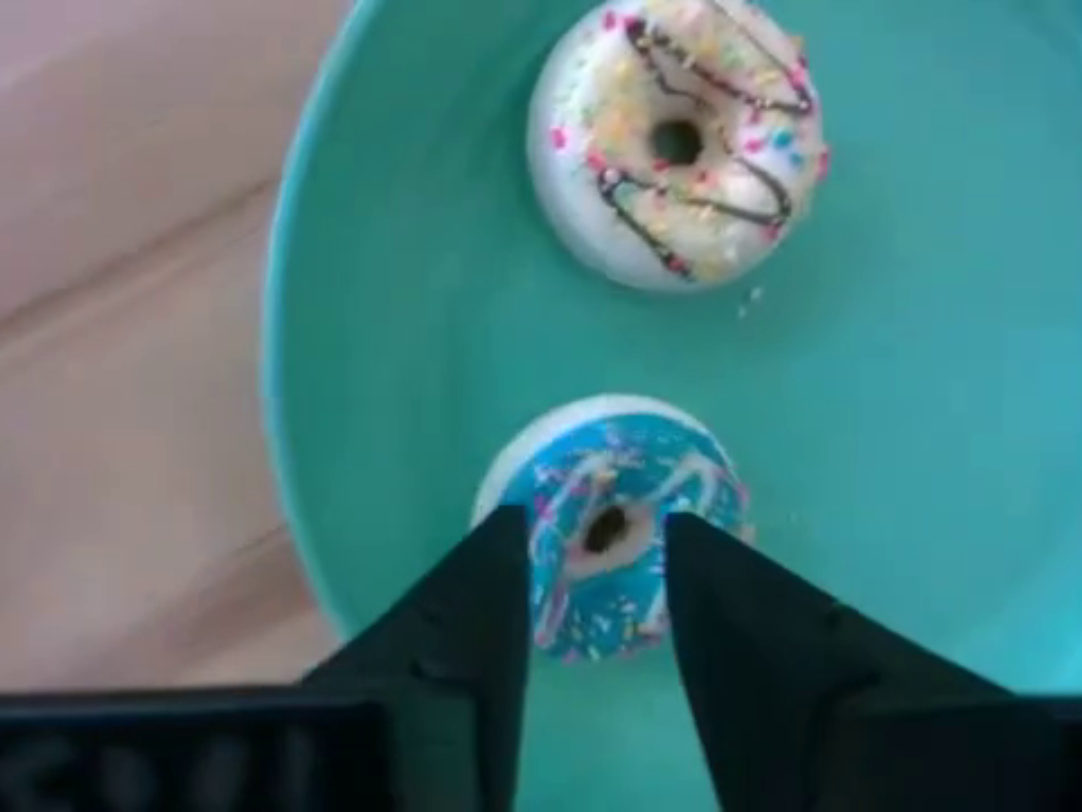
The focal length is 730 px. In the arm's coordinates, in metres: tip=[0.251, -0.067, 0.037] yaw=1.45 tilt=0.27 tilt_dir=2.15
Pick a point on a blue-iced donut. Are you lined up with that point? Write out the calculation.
Blue-iced donut: pixel (607, 501)
Where the gripper would land: (593, 524)
Offset right in the picture ≈ 0.003 m
Offset up in the picture ≈ 0.003 m
Picture right, in the arm's axes = (cos(yaw), sin(yaw)) = (cos(1.45), sin(1.45)) = (0.121, 0.993)
Picture up, in the arm's axes = (-sin(yaw), cos(yaw)) = (-0.993, 0.121)
Move = offset right × picture right + offset up × picture up = 0.003 × (0.121, 0.993) + 0.003 × (-0.993, 0.121) = (-0.003, 0.003) m
Goal = tip + move = (0.251, -0.067) + (-0.003, 0.003) = (0.248, -0.064) m
Length of the move = √((-0.003)² + 0.003²) = 0.004 m
Lined up (within 0.02 m)? 0.004 < 0.02, so yes
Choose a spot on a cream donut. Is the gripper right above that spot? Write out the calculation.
Cream donut: pixel (681, 140)
Where the gripper would land: (593, 524)
Offset right in the picture ≈ 0.015 m
Offset up in the picture ≈ 0.059 m
Picture right, in the arm's axes = (cos(yaw), sin(yaw)) = (cos(1.45), sin(1.45)) = (0.121, 0.993)
Picture up, in the arm's axes = (-sin(yaw), cos(yaw)) = (-0.993, 0.121)
Move = offset right × picture right + offset up × picture up = 0.015 × (0.121, 0.993) + 0.059 × (-0.993, 0.121) = (-0.057, 0.022) m
Goal = tip + move = (0.251, -0.067) + (-0.057, 0.022) = (0.194, -0.045) m
Length of the move = √((-0.057)² + 0.022²) = 0.061 m
Lined up (within 0.02 m)? 0.061 ≥ 0.02, so no
